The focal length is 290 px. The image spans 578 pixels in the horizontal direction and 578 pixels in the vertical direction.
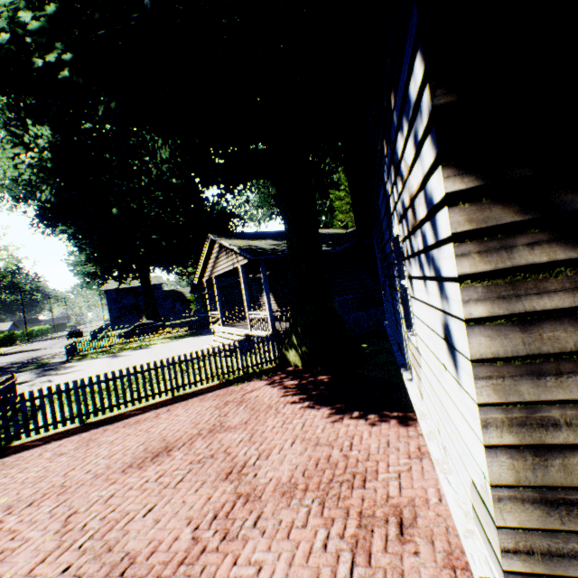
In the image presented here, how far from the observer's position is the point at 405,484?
403cm

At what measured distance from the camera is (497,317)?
1.57 m

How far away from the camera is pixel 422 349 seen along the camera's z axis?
3.30 meters

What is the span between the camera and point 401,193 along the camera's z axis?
306cm

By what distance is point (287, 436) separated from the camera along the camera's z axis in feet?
19.1

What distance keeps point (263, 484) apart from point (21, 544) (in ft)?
11.2

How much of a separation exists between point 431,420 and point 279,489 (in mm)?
2484

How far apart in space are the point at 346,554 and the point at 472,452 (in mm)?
2319

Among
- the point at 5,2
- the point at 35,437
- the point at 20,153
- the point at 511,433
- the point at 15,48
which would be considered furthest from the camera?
the point at 20,153

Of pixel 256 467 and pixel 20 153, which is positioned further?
pixel 20 153

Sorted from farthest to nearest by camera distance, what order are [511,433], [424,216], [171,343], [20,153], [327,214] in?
[327,214], [171,343], [20,153], [424,216], [511,433]

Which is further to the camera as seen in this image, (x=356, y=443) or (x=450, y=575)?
(x=356, y=443)

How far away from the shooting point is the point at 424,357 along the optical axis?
325cm

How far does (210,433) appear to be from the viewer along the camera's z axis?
255 inches

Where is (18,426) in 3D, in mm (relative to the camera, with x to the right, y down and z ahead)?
(-7169, 3651, 7660)

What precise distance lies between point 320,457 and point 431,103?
5.17 m

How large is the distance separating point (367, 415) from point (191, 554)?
3956mm

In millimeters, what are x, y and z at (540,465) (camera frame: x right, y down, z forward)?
(1346, 945, 1547)

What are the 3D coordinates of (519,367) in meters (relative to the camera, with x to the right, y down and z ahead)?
(1.24, 0.42, 1.55)

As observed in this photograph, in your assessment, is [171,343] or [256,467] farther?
[171,343]

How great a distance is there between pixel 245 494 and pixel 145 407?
5.90m

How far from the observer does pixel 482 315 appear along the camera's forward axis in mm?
1586

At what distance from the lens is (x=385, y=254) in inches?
261
